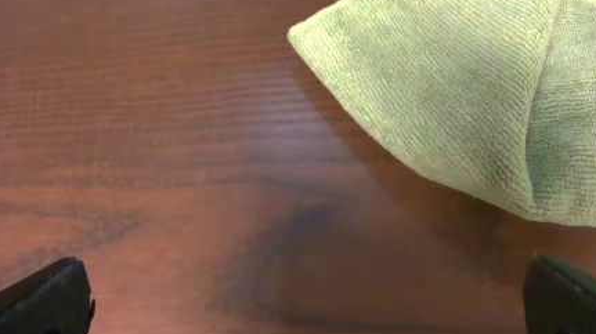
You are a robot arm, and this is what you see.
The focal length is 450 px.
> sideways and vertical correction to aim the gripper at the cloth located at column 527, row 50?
right by 87 mm / up by 27 mm
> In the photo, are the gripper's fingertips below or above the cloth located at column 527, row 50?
below
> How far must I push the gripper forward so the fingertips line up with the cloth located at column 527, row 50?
97 mm
